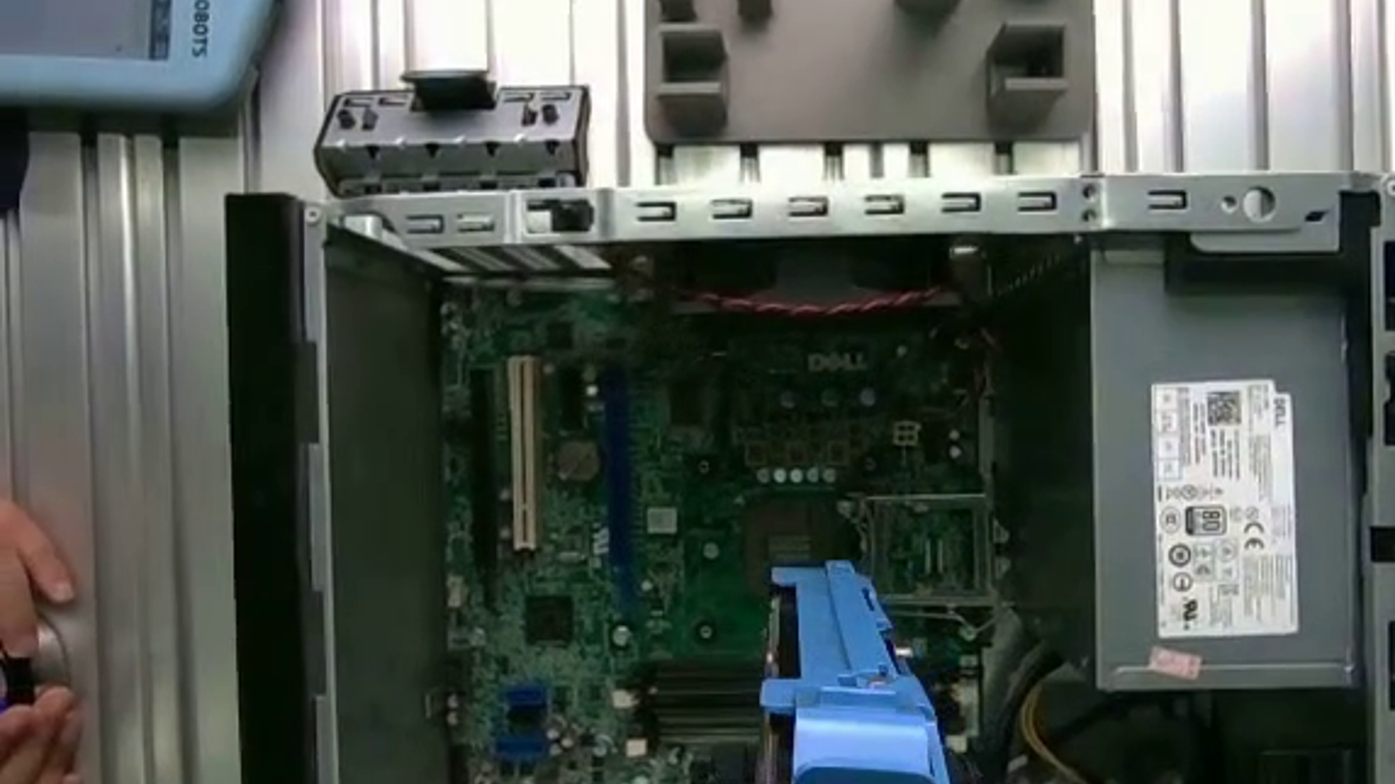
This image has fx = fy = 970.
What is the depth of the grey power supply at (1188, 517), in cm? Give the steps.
True size ≈ 12.8 cm
Edge pixels: (1188, 256), (1188, 682)
Size in the image = 682 − 256 = 426 px
Depth = focal length × true size ÷ size in the image = 970 × 12.8 ÷ 426 = 29.1 cm
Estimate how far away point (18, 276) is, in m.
0.461
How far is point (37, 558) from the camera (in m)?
0.442
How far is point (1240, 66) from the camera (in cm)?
44.8
